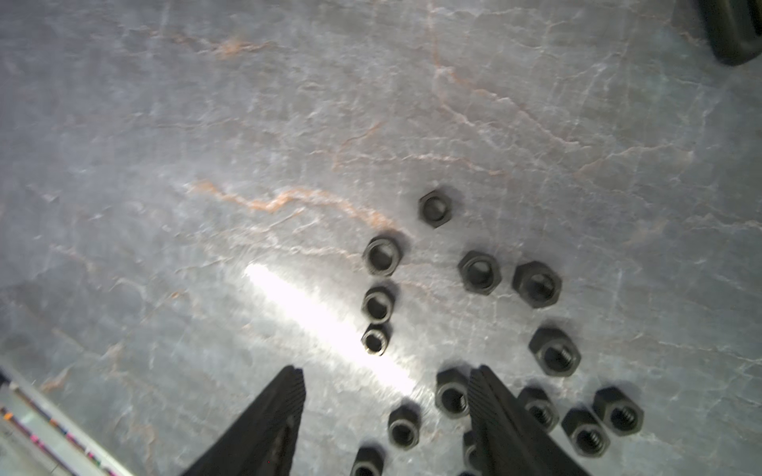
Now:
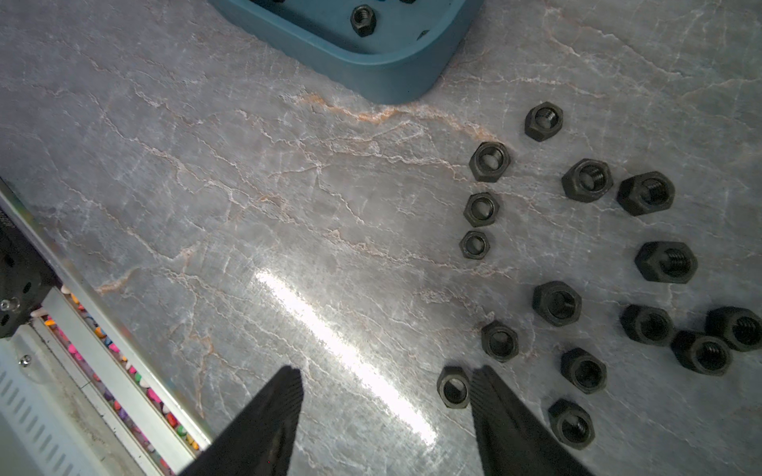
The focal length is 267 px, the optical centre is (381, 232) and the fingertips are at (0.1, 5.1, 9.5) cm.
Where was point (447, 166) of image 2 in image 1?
[345, 255]
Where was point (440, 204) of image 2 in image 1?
[342, 295]
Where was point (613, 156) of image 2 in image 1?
[509, 239]
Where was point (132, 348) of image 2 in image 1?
[87, 437]
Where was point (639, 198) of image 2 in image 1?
[527, 294]
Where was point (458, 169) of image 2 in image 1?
[356, 259]
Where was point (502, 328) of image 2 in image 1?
[402, 421]
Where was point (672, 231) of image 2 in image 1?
[566, 315]
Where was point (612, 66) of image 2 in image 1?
[507, 136]
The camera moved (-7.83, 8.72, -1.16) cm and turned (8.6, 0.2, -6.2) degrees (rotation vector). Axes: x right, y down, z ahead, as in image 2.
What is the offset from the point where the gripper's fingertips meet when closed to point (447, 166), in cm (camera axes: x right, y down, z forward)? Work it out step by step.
Match in image 1: (345, 255)
Lens distortion: small
Corrected for the turn = (345, 255) rotated by (-8.6, -0.2, 6.2) degrees = (339, 292)
Shift in y = 292 − 166 = 126 px
Pixels from centre = 292 − 232 = 60 px
Depth = (focal length × move down − pixels from centre × move ahead) / shift = (267 × 8.72 − 60 × (-1.16)) / 126 = (2328.24 − (-69.6)) / 126 = 2397.84 / 126 = 19.0 cm
Right of the camera ≈ 4.7 cm
Down from the camera ≈ -4.4 cm
From the fingertips = (right, down, depth) − fingertips = (4.7, -4.4, 19.0) − (0.1, 5.1, 9.5) = (4.6, -9.5, 9.5) cm
Is that point where the fingertips would close? no
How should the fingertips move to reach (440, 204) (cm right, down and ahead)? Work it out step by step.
Match in image 1: (342, 295)
Lens distortion: small
Corrected for the turn = (342, 295) rotated by (-8.6, -0.2, 6.2) degrees = (330, 334)
Shift in y = 334 − 204 = 130 px
Pixels from centre = 334 − 232 = 102 px
Depth = (focal length × move down − pixels from centre × move ahead) / shift = (267 × 8.72 − 102 × (-1.16)) / 130 = (2328.24 − (-118.32)) / 130 = 2446.56 / 130 = 18.8 cm
Right of the camera = (x − centre x) × depth / focal length = (440 − 381) × 18.8 / 267 = 4.2 cm
Down from the camera = (y − centre y) × depth / focal length = (204 − 232) × 18.8 / 267 = -2.0 cm
From the fingertips = (right, down, depth) − fingertips = (4.2, -2.0, 18.8) − (0.1, 5.1, 9.5) = (4.1, -7.1, 9.3) cm
Is that point where the fingertips would close? no
